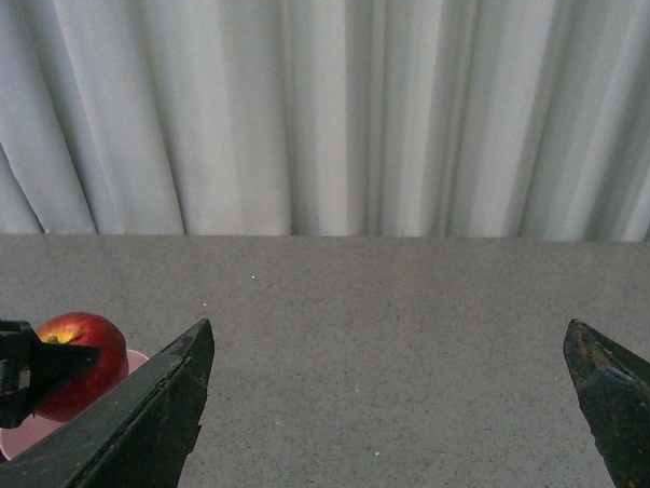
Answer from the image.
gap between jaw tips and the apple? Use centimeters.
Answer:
28.8
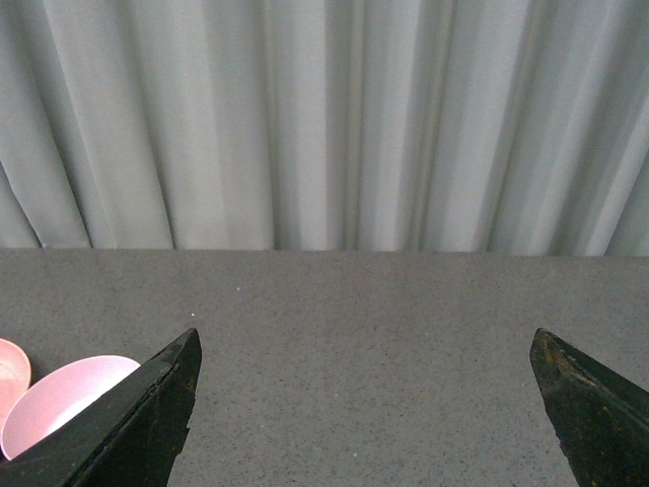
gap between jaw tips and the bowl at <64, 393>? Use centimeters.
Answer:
42.8
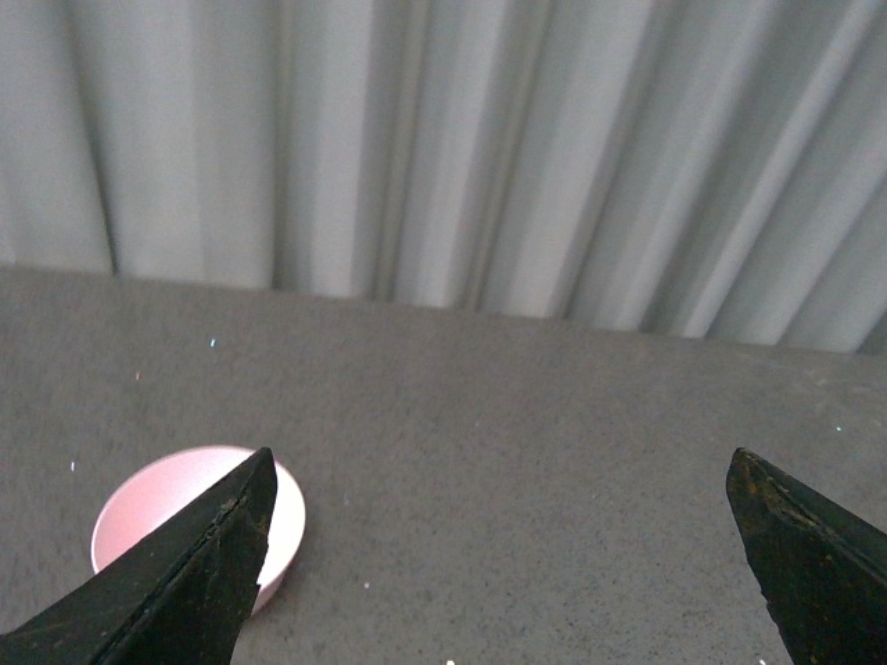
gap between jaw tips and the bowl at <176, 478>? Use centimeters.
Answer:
34.2
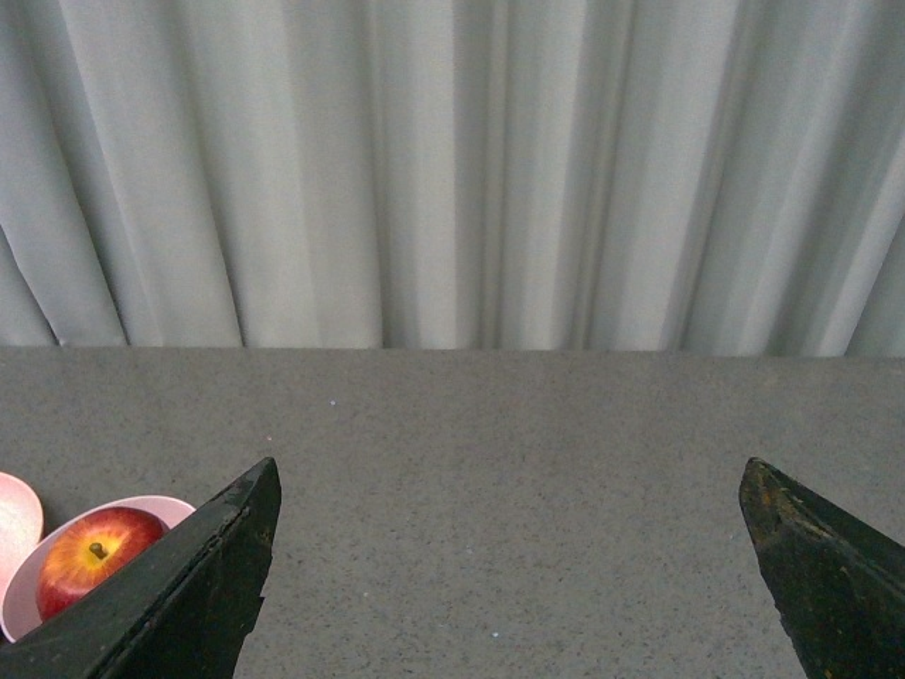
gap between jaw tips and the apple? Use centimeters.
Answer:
35.0
